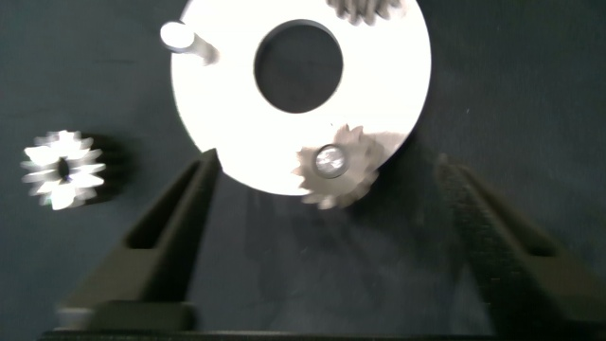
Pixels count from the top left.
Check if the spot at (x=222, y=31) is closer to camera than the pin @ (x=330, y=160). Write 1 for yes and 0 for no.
0
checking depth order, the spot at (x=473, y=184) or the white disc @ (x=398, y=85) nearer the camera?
The spot at (x=473, y=184)
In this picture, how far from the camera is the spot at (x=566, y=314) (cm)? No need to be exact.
About 6 cm
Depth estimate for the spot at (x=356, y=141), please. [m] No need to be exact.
About 0.14 m
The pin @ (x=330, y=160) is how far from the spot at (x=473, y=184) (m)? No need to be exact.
About 0.06 m
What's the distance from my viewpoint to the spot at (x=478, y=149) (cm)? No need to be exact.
About 16 cm
